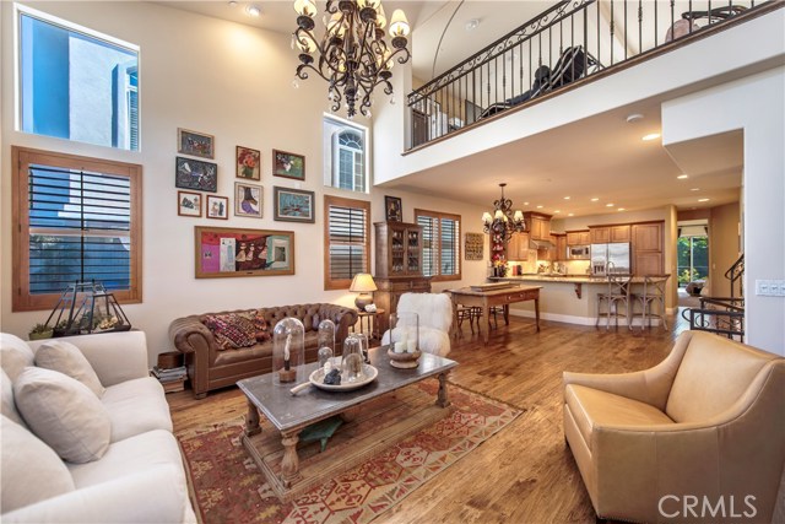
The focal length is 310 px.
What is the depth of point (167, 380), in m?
3.209
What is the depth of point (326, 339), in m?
2.622
